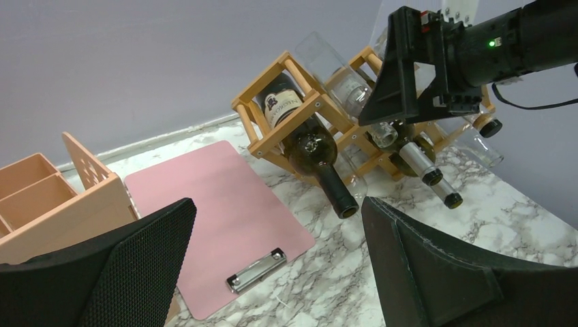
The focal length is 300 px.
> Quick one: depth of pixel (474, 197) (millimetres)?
About 612 millimeters.
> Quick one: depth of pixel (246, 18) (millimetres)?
About 589 millimeters.
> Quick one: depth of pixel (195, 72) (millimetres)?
About 604 millimeters.
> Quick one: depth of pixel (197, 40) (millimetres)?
About 561 millimeters.
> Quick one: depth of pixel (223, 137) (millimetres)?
About 658 millimeters.
